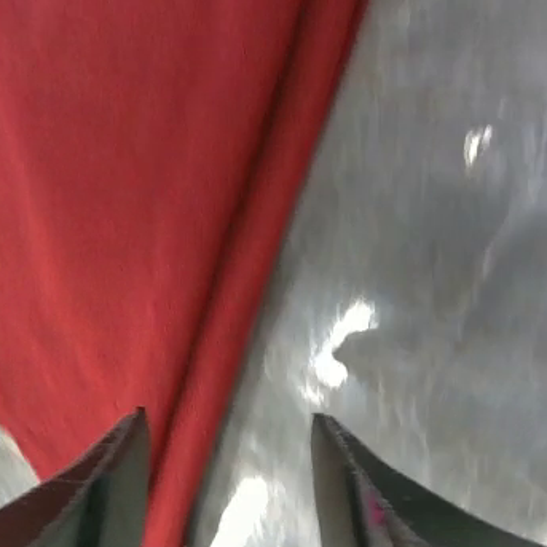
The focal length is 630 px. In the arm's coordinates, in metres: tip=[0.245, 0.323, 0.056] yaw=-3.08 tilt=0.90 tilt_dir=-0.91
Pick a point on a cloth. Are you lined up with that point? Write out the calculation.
Cloth: at (78, 137)
Going straight down, the gripper lands at: (316, 393)
Gap right in the image ≈ -0.088 m
Gap up in the image ≈ 0.080 m
Image right, in the arm's axes = (cos(yaw), sin(yaw)) = (cos(-3.08), sin(-3.08)) = (-0.998, -0.062)
Image up, in the arm's axes = (-sin(yaw), cos(yaw)) = (0.062, -0.998)
Move = gap right * image right + gap up * image up = -0.088 * (-0.998, -0.062) + 0.080 * (0.062, -0.998) = (0.093, -0.074) m
Target = tip + move = (0.245, 0.323) + (0.093, -0.074) = (0.338, 0.249) m
Length of the move = sqrt(0.093^2 + (-0.074)^2) = 0.119 m
Lined up (within 0.02 m)? 0.119 >= 0.02, so no
